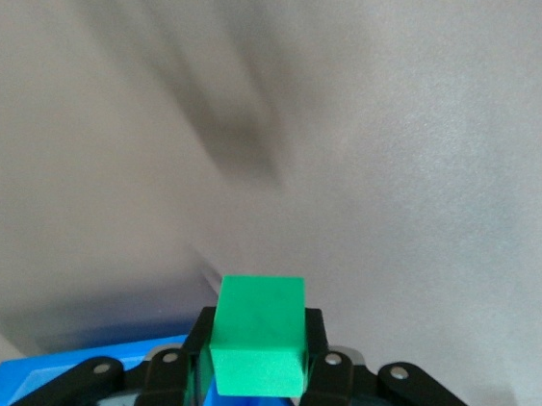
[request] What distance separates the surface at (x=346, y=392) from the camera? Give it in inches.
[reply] Maybe 3.9 in.
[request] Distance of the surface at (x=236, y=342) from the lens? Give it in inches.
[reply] Approximately 5.3 in.
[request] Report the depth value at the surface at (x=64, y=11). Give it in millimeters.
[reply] Somewhere near 199 mm.
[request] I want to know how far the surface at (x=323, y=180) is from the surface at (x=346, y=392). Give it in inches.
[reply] Looks like 5.4 in.
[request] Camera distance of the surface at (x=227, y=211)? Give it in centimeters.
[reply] The camera is 24.8 cm from the surface at (x=227, y=211).
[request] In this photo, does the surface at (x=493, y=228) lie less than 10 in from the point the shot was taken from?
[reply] Yes.
